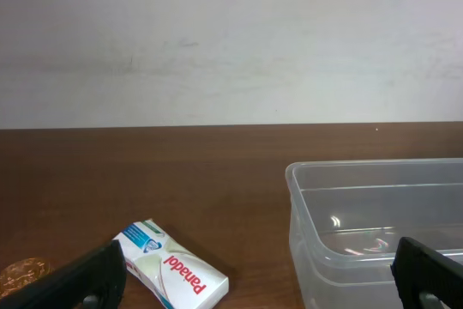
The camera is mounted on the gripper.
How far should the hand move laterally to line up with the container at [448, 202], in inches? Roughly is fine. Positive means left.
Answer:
-9
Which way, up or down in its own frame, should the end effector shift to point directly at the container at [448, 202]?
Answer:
down
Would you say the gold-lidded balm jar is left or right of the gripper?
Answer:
left
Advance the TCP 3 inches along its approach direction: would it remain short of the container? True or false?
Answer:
true
